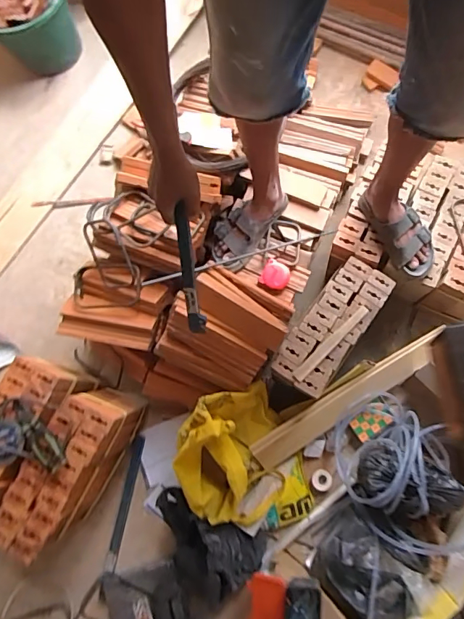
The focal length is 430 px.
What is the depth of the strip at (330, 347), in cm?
103.4
